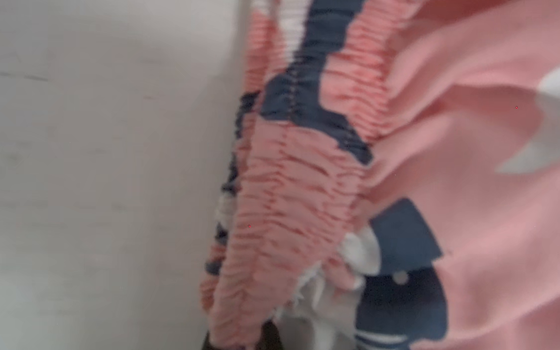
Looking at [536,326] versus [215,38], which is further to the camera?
[536,326]

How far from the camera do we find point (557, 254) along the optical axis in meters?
0.087

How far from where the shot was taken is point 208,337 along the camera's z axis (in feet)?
0.281

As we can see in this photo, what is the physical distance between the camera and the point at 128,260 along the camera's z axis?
88 mm

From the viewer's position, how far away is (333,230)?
8.6 cm

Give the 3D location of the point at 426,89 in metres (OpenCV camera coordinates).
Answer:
(0.031, -0.018, 0.075)

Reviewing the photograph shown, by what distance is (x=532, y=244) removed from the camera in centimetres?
8.6

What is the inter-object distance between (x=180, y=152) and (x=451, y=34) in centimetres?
6.6

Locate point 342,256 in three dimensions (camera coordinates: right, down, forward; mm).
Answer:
(15, 19, 88)

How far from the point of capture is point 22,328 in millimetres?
87

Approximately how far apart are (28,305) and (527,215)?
0.125 meters

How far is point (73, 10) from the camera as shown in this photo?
6.9cm

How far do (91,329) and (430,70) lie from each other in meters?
0.105

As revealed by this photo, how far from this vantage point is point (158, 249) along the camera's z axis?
0.089m

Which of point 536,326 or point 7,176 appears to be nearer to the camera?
point 7,176

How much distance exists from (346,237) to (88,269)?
0.222ft

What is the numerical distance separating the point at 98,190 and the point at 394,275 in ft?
0.259

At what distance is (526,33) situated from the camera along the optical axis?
71 millimetres

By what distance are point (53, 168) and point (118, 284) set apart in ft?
0.110

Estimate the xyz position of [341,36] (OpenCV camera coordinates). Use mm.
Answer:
(13, -29, 73)
